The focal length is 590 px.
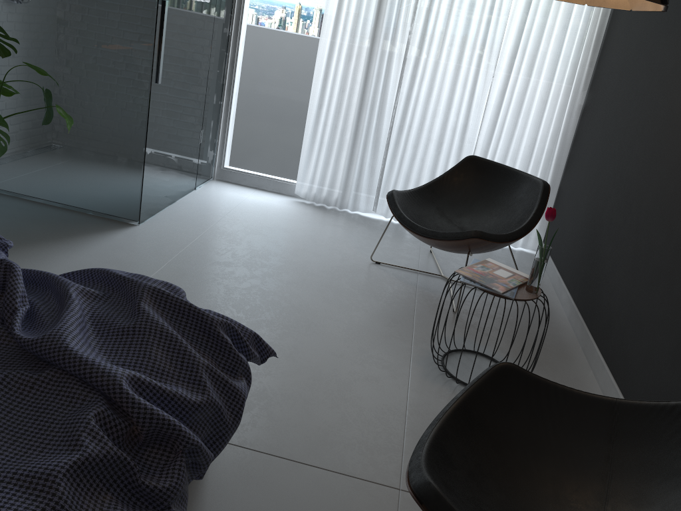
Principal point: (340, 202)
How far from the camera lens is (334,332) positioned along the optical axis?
2.67m

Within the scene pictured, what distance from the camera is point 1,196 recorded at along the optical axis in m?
3.48

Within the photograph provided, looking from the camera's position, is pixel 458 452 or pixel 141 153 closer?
pixel 458 452

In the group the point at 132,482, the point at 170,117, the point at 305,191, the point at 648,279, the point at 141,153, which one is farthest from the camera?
the point at 305,191

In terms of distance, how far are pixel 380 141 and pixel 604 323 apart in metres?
2.03

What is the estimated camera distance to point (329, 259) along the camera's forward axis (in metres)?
3.46

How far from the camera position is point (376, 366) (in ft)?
8.08

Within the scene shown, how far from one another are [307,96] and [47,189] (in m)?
1.87

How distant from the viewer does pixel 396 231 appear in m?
4.18

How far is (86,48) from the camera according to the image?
320 centimetres

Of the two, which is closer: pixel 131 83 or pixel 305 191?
pixel 131 83

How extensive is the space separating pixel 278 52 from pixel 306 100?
0.40 m

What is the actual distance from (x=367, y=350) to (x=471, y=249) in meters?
0.85

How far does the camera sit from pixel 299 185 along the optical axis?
174 inches

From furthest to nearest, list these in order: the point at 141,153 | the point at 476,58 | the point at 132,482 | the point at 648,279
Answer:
the point at 476,58 → the point at 141,153 → the point at 648,279 → the point at 132,482

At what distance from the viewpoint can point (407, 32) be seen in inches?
158

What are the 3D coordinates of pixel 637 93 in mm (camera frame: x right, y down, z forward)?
(1513, -558, 2993)

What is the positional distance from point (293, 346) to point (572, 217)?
2068 millimetres

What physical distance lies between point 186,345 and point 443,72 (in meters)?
3.14

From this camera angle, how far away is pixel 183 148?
3.84 metres

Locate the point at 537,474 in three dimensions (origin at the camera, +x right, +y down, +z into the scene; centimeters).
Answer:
(52, 72, 156)

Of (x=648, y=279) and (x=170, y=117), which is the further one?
(x=170, y=117)

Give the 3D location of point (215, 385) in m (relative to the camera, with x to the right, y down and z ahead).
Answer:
(-0.28, 0.41, 1.33)
